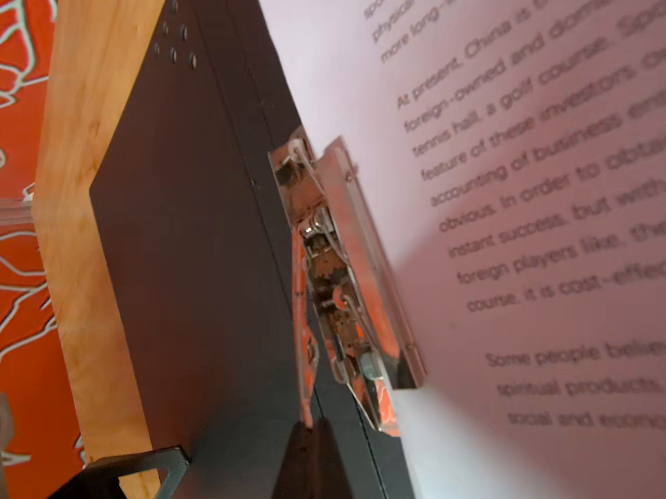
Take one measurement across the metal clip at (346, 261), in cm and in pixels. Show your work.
Physical size ≈ 8.4 cm
Opposite edges: (332, 143), (366, 417)
Apparent size = sqrt((366 - 332)^2 + (417 - 143)^2) = 276 px
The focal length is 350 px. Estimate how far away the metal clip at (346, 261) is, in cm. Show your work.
Depth = focal length * physical size / apparent size = 350 * 8.4 / 276 = 10.7 cm
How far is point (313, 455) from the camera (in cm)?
7.8
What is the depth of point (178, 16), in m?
0.17
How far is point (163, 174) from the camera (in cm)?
21.1
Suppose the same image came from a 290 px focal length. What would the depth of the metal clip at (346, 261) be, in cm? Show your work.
Depth = focal length * physical size / apparent size = 290 * 8.4 / 276 = 8.8 cm
